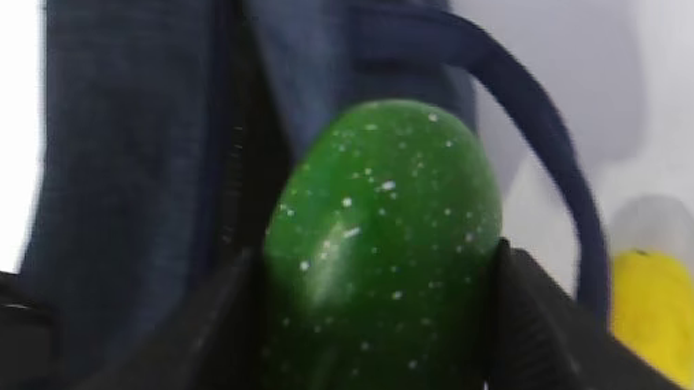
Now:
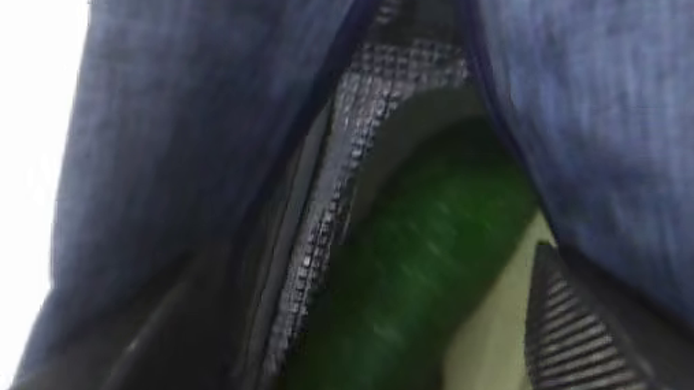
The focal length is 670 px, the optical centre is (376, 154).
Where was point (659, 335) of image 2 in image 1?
on the gripper
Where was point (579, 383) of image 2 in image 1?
on the gripper
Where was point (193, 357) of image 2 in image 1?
on the gripper
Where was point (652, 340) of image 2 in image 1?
on the gripper
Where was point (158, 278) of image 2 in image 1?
on the gripper
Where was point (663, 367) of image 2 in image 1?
on the gripper
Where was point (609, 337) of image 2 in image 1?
on the gripper
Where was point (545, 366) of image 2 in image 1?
on the gripper
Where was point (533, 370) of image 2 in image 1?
on the gripper
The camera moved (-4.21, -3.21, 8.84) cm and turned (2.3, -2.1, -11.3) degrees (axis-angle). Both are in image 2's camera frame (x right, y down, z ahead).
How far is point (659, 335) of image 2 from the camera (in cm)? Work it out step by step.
In image 1: it moves with the camera, so can't triangulate
Depth ≈ 8.9 cm
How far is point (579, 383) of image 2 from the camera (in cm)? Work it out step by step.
In image 1: it moves with the camera, so can't triangulate
Depth ≈ 9.6 cm
